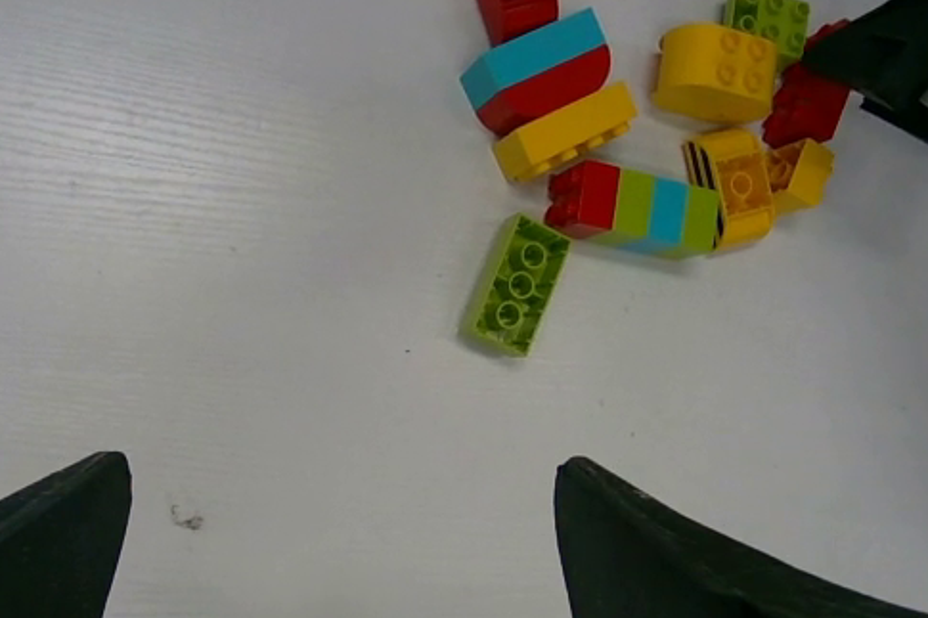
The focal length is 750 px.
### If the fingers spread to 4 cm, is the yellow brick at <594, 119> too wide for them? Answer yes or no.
No

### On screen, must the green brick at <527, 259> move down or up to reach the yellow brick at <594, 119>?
Up

